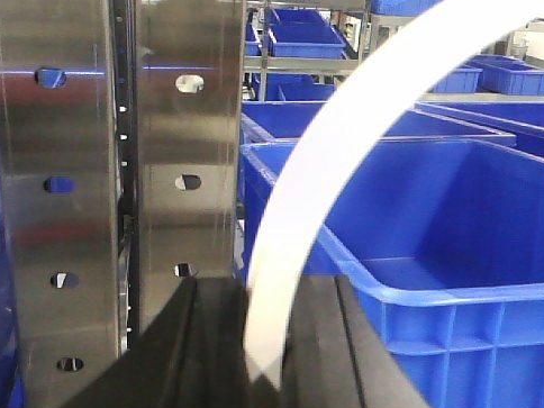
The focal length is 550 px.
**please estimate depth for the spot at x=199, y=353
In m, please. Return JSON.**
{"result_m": 0.092}

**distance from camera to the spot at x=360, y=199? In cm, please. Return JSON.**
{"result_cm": 70.7}

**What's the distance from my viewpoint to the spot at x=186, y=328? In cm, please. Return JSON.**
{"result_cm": 9.5}

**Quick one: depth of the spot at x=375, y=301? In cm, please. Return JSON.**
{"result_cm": 28.0}

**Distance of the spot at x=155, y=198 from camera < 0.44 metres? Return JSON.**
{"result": true}

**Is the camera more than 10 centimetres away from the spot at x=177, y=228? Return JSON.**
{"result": true}

